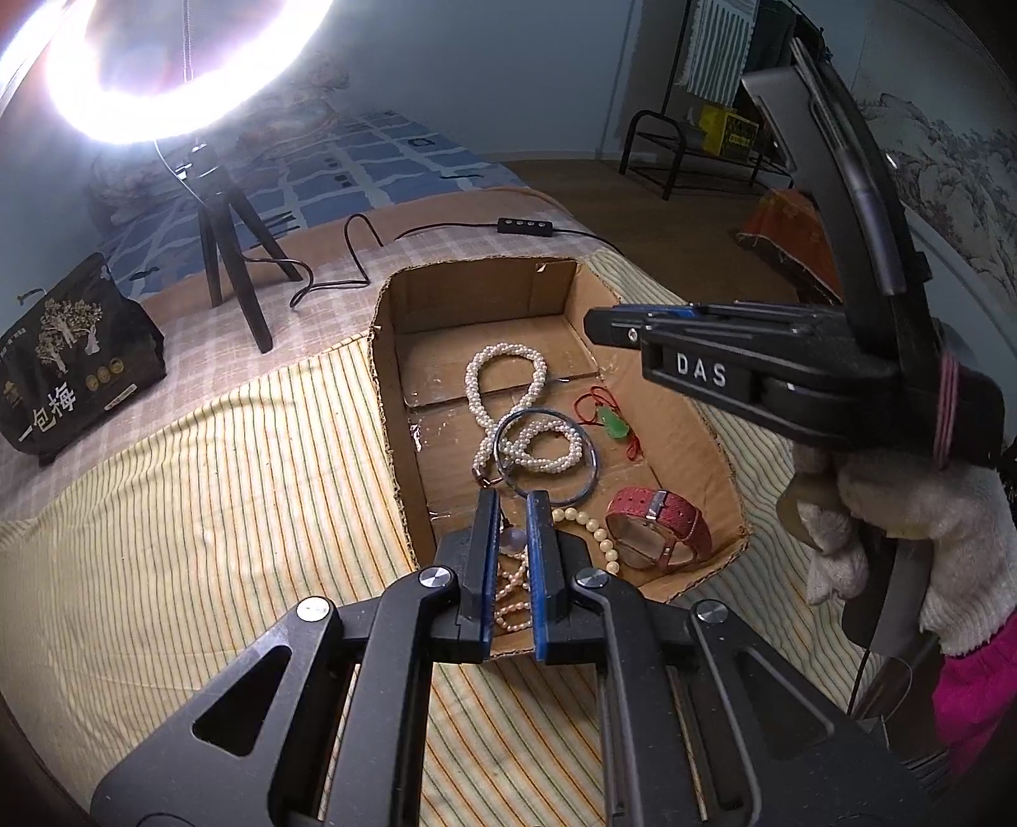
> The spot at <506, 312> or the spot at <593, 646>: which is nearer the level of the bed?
The spot at <506, 312>.
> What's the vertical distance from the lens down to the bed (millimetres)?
About 230 millimetres.
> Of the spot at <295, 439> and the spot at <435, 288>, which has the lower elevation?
The spot at <295, 439>.
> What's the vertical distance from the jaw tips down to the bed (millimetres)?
About 107 millimetres.
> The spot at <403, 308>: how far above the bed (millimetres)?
About 34 millimetres.
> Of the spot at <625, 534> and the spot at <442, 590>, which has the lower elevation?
The spot at <625, 534>.
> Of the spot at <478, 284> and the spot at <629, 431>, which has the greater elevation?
The spot at <478, 284>.
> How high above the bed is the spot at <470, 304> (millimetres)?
About 27 millimetres.
